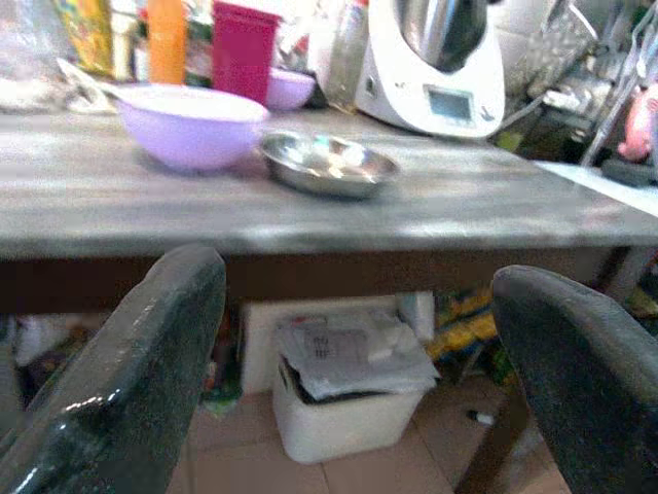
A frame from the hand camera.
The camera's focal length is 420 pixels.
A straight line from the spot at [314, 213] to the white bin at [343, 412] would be 60.5 cm long.
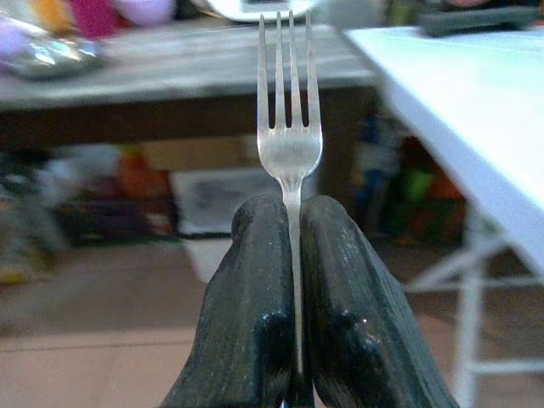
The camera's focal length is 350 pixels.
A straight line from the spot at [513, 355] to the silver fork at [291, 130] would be 99.9 cm long.
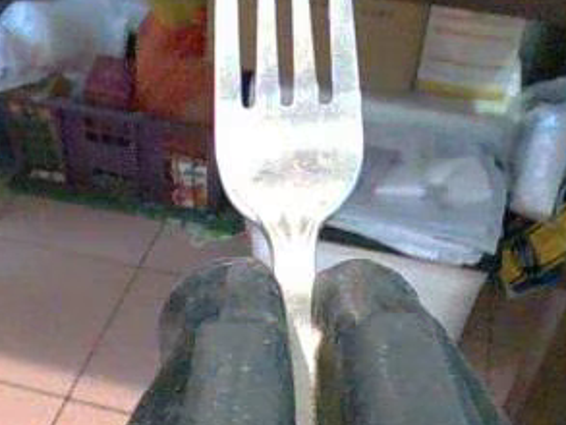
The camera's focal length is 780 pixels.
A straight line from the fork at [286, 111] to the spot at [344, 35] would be 2.2 cm long.
